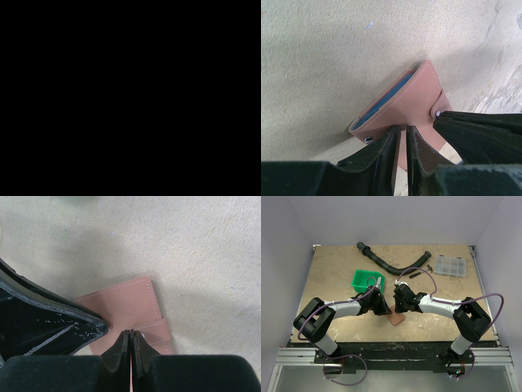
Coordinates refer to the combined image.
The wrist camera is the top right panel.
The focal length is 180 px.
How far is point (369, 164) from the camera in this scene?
0.069m

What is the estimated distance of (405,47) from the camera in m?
0.137

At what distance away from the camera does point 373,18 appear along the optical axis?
114 mm

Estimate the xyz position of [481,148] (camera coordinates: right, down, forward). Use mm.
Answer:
(66, 37, 121)

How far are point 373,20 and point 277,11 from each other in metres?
0.050

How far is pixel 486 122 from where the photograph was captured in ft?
0.400

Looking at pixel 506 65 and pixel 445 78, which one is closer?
pixel 445 78

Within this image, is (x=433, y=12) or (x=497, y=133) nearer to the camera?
(x=497, y=133)

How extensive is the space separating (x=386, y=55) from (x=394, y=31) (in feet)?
0.056

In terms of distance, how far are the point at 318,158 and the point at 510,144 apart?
0.438ft

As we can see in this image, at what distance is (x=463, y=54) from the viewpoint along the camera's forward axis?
7.22 inches

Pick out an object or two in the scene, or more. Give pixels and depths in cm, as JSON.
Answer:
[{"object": "card holder", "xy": [406, 102], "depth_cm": 14.1}, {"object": "light blue credit card", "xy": [386, 99], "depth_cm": 13.8}]

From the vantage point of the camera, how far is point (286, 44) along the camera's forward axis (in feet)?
0.313

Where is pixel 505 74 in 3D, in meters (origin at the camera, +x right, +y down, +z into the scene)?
(0.189, -0.040, 0.270)

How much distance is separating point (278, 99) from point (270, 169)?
8.2 cm

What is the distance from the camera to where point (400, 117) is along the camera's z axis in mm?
145

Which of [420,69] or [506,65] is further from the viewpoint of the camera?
[506,65]

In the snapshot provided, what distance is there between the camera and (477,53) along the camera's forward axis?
0.647ft
